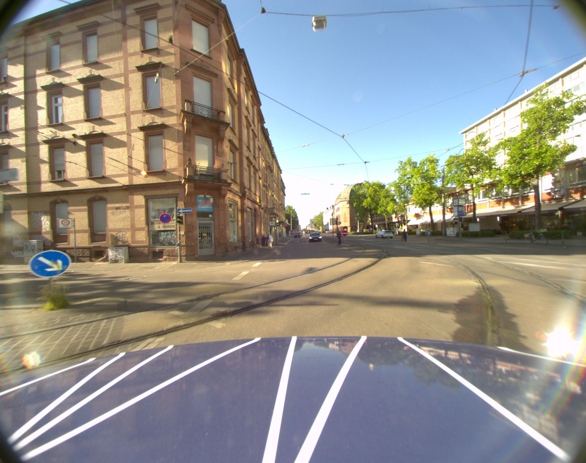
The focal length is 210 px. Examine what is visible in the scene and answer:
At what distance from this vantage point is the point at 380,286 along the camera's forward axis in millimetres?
8690

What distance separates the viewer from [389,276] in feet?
35.8

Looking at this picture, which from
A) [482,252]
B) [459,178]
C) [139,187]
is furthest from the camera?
[459,178]

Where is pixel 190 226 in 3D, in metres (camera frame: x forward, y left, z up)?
(12.68, 6.36, 0.46)

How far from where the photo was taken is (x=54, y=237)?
47.3ft

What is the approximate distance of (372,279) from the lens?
10.1 metres

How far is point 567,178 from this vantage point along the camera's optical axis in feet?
72.1

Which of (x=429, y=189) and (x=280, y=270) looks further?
(x=429, y=189)

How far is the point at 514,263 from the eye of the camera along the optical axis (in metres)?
13.3

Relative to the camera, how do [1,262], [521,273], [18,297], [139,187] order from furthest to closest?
1. [1,262]
2. [139,187]
3. [521,273]
4. [18,297]

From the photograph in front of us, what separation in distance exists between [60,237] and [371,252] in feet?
89.1

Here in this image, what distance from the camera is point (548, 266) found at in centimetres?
1179

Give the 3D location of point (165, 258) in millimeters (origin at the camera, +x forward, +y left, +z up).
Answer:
(12713, 7963, -1547)

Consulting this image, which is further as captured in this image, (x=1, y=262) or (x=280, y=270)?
(x=1, y=262)

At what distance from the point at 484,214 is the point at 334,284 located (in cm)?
3631

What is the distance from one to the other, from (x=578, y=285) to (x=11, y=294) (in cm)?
2109

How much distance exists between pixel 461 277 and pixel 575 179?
84.1 ft

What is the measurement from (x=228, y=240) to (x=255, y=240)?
248 inches

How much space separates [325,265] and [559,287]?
10.7 metres

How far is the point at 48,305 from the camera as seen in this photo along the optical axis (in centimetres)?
583

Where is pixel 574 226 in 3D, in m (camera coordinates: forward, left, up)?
(27.32, -37.19, 0.91)

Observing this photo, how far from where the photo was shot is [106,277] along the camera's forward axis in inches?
399

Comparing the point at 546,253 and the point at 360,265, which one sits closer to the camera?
the point at 360,265
